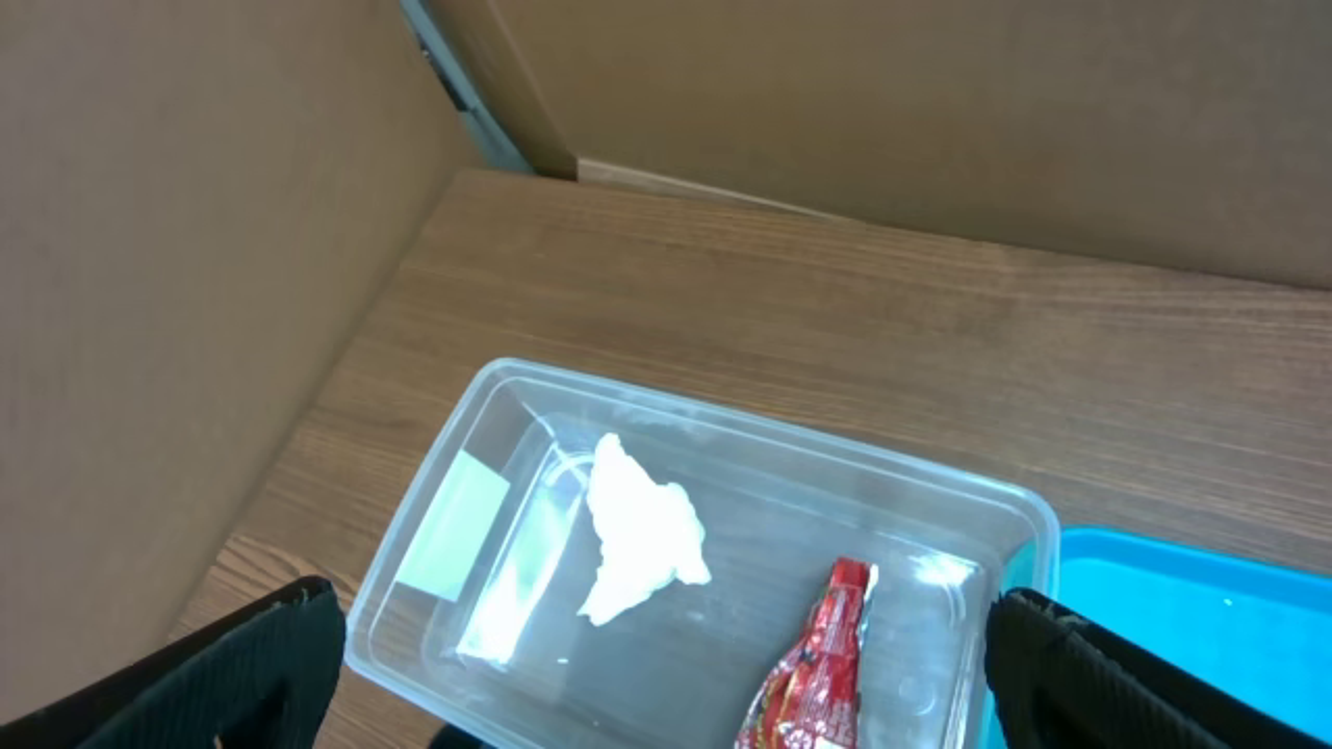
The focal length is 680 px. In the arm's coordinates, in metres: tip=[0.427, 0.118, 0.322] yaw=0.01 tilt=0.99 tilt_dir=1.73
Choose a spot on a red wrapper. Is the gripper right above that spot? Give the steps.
Red wrapper: pixel (806, 704)
Where the gripper would land: (784, 720)
Gap right in the picture ≈ 0.012 m
Gap up in the picture ≈ 0.008 m
Picture right, in the arm's axes = (cos(yaw), sin(yaw)) = (cos(0.01), sin(0.01)) = (1.000, 0.010)
Picture up, in the arm's axes = (-sin(yaw), cos(yaw)) = (-0.010, 1.000)
Move = gap right · picture right + gap up · picture up = 0.012 · (1.000, 0.010) + 0.008 · (-0.010, 1.000) = (0.012, 0.008) m
Goal = tip + move = (0.427, 0.118) + (0.012, 0.008) = (0.439, 0.126) m
Length of the move = √(0.012² + 0.008²) = 0.014 m
Lined up (within 0.02 m)? 0.014 < 0.02, so yes
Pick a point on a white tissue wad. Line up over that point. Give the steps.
White tissue wad: pixel (646, 521)
Where the gripper would land: (784, 720)
Gap right in the picture ≈ -0.071 m
Gap up in the picture ≈ 0.104 m
Picture right, in the arm's axes = (cos(yaw), sin(yaw)) = (cos(0.01), sin(0.01)) = (1.000, 0.010)
Picture up, in the arm's axes = (-sin(yaw), cos(yaw)) = (-0.010, 1.000)
Move = gap right · picture right + gap up · picture up = -0.071 · (1.000, 0.010) + 0.104 · (-0.010, 1.000) = (-0.072, 0.103) m
Goal = tip + move = (0.427, 0.118) + (-0.072, 0.103) = (0.355, 0.221) m
Length of the move = √((-0.072)² + 0.103²) = 0.126 m
Already lined up (within 0.02 m)? 0.126 ≥ 0.02, so no
